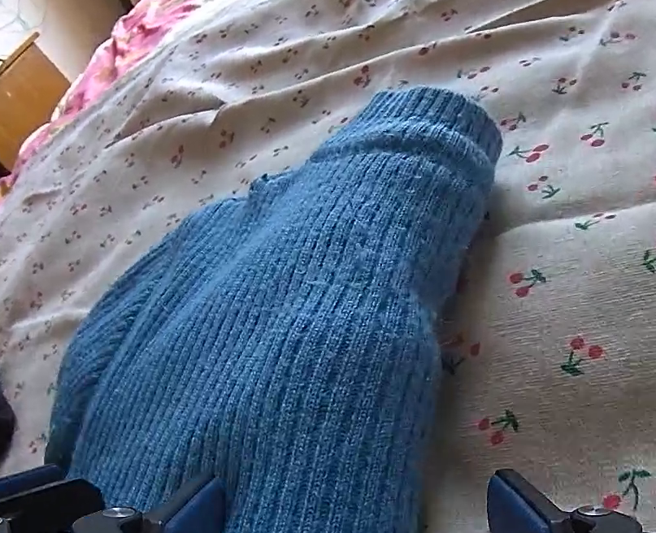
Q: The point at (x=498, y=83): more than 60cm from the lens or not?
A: no
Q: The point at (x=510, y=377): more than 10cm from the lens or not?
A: yes
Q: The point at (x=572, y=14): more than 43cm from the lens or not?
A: no
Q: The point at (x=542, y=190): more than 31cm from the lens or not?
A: no
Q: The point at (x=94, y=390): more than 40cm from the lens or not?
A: no
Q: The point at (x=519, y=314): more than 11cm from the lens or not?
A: yes
